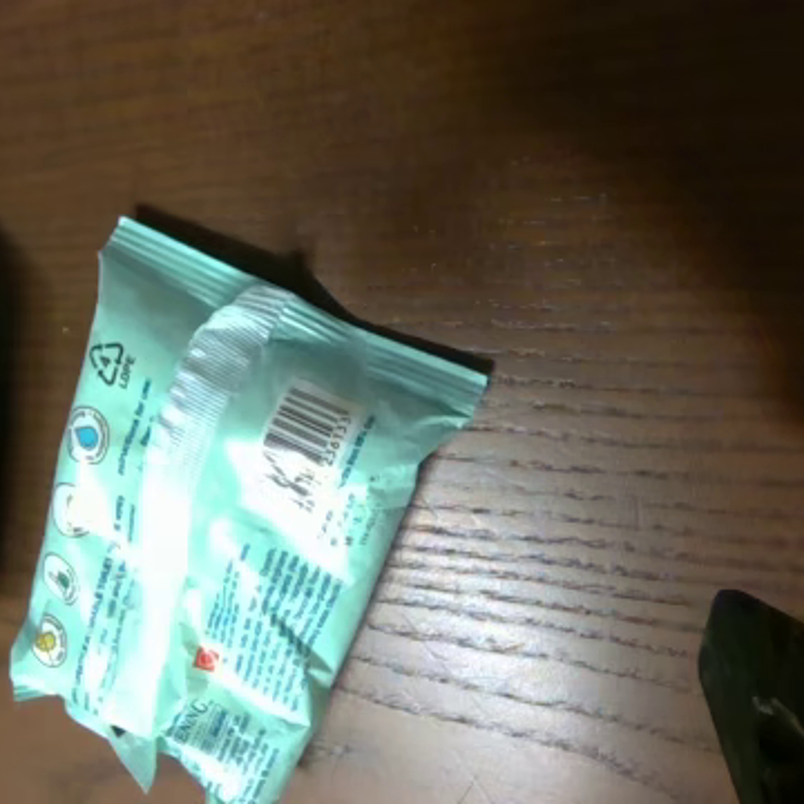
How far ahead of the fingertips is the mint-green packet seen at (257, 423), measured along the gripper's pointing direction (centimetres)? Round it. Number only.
6
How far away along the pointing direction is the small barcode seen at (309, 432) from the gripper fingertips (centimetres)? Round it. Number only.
5
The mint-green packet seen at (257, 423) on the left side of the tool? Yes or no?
Yes
